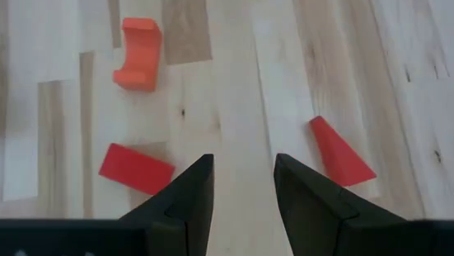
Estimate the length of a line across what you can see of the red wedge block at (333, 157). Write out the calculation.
Actual span ≈ 2.8 cm
Opposite edges: (324, 166), (347, 144)
Span in pixels = sqrt((347 - 324)^2 + (166 - 144)^2) = 32 px
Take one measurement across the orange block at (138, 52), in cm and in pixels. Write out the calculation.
Actual span ≈ 6.4 cm
Opposite edges: (133, 89), (143, 18)
Span in pixels = sqrt((143 - 133)^2 + (89 - 18)^2) = 72 px
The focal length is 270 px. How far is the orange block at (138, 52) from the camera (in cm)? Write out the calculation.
Distance from the camera = focal length * actual span / span in pixels = 270 * 6.4 / 72 = 24.0 cm
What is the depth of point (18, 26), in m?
0.275
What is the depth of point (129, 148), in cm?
24.7
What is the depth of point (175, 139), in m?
0.246
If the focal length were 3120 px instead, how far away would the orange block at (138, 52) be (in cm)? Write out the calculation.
Distance from the camera = focal length * actual span / span in pixels = 3120 * 6.4 / 72 = 277.3 cm
